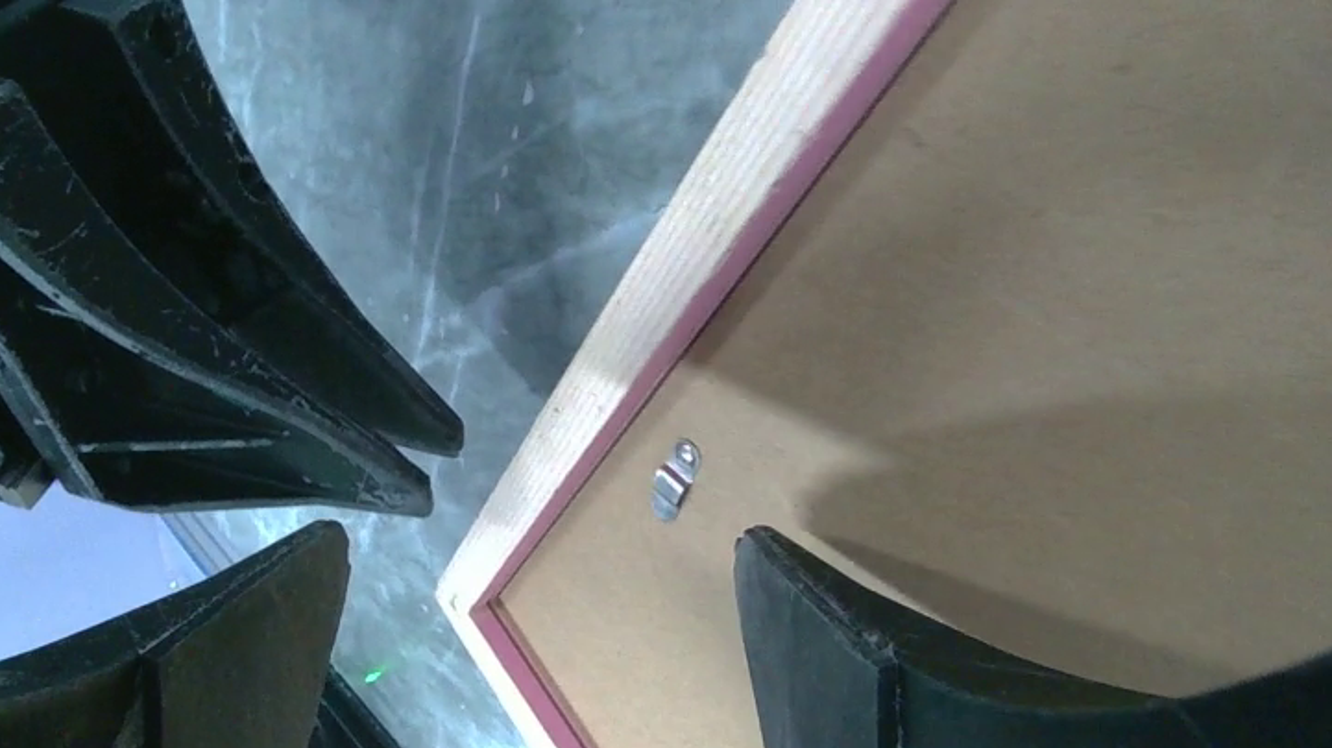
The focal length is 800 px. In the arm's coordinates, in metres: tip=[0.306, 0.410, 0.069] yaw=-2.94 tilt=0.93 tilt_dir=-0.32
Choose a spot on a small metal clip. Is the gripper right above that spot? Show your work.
Small metal clip: pixel (675, 475)
Going straight down, the gripper lands at: (693, 470)
Error right in the picture ≈ -0.005 m
Error up in the picture ≈ -0.003 m
Picture right, in the arm's axes = (cos(yaw), sin(yaw)) = (cos(-2.94), sin(-2.94)) = (-0.980, -0.200)
Picture up, in the arm's axes = (-sin(yaw), cos(yaw)) = (0.200, -0.980)
Move = error right × picture right + error up × picture up = -0.005 × (-0.980, -0.200) + (-0.003) × (0.200, -0.980) = (0.004, 0.004) m
New position = tip + move = (0.306, 0.410) + (0.004, 0.004) = (0.310, 0.414) m
Distance to move = √(0.004² + 0.004²) = 0.006 m
Lined up (within 0.02 m)? 0.006 < 0.02, so yes
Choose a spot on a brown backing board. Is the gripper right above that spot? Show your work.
Brown backing board: pixel (1000, 388)
Going straight down, the gripper lands at: (693, 470)
Error right in the picture ≈ 0.056 m
Error up in the picture ≈ 0.035 m
Picture right, in the arm's axes = (cos(yaw), sin(yaw)) = (cos(-2.94), sin(-2.94)) = (-0.980, -0.200)
Picture up, in the arm's axes = (-sin(yaw), cos(yaw)) = (0.200, -0.980)
Move = error right × picture right + error up × picture up = 0.056 × (-0.980, -0.200) + 0.035 × (0.200, -0.980) = (-0.048, -0.046) m
New position = tip + move = (0.306, 0.410) + (-0.048, -0.046) = (0.258, 0.364) m
Distance to move = √((-0.048)² + (-0.046)²) = 0.066 m
Lined up (within 0.02 m)? 0.066 ≥ 0.02, so no
